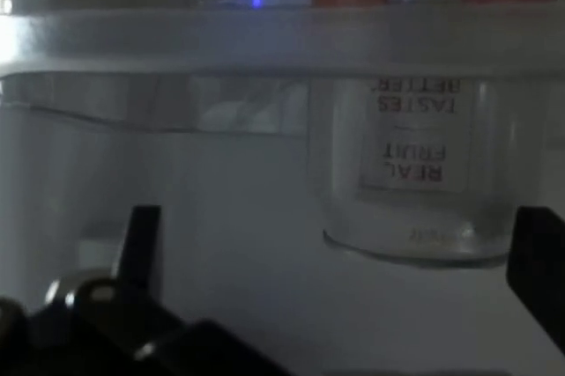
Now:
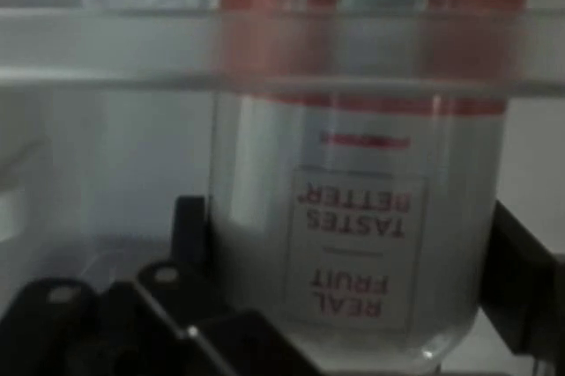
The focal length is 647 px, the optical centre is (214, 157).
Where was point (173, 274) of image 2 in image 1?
on the gripper
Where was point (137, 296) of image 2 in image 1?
on the gripper
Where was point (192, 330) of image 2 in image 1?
on the gripper
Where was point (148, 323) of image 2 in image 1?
on the gripper
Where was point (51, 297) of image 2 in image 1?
on the gripper
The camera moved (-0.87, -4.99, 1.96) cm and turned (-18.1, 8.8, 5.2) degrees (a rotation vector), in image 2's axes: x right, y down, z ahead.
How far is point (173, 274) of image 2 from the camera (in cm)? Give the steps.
In image 1: it moves with the camera, so can't triangulate
Depth by eye ≈ 12.1 cm
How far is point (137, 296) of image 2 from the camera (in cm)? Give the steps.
In image 1: it moves with the camera, so can't triangulate
Depth by eye ≈ 12.1 cm
